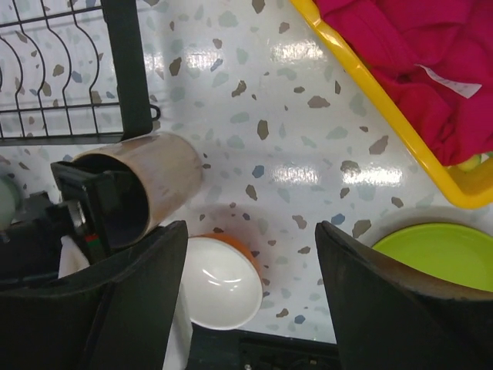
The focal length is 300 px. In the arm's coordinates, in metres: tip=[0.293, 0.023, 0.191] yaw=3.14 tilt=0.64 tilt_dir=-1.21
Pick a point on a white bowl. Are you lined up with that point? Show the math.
White bowl: at (221, 281)
Spot straight below the gripper: (296, 159)
Gap right in the image ~ -0.091 m
Gap up in the image ~ -0.164 m
Image right, in the arm's axes = (cos(yaw), sin(yaw)) = (cos(3.14), sin(3.14)) = (-1.000, 0.002)
Image up, in the arm's axes = (-sin(yaw), cos(yaw)) = (-0.002, -1.000)
Move = gap right * image right + gap up * image up = -0.091 * (-1.000, 0.002) + (-0.164) * (-0.002, -1.000) = (0.091, 0.164) m
Goal = tip + move = (0.293, 0.023) + (0.091, 0.164) = (0.384, 0.187) m
Distance to move = sqrt(0.091**2 + 0.164**2) = 0.188 m
Lined up (within 0.02 m)? 0.188 >= 0.02, so no
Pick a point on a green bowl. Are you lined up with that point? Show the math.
Green bowl: at (451, 252)
Spot straight below the gripper: (296, 159)
Gap right in the image ~ 0.157 m
Gap up in the image ~ -0.084 m
Image right, in the arm's axes = (cos(yaw), sin(yaw)) = (cos(3.14), sin(3.14)) = (-1.000, 0.002)
Image up, in the arm's axes = (-sin(yaw), cos(yaw)) = (-0.002, -1.000)
Move = gap right * image right + gap up * image up = 0.157 * (-1.000, 0.002) + (-0.084) * (-0.002, -1.000) = (-0.157, 0.084) m
Goal = tip + move = (0.293, 0.023) + (-0.157, 0.084) = (0.136, 0.107) m
Distance to move = sqrt((-0.157)**2 + 0.084**2) = 0.178 m
Lined up (within 0.02 m)? 0.178 >= 0.02, so no
